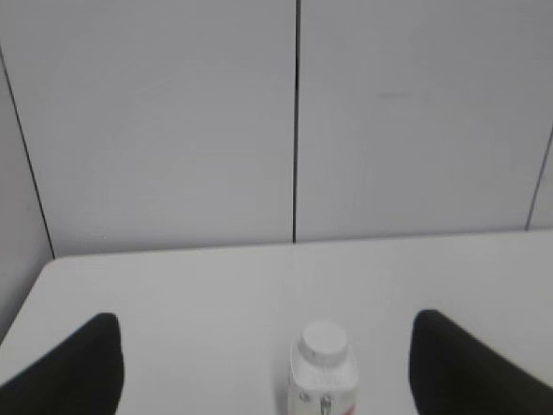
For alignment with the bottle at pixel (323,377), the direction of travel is right.
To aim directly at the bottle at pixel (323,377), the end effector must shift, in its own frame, down.
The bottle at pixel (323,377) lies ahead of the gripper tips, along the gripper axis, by 0.180 meters.
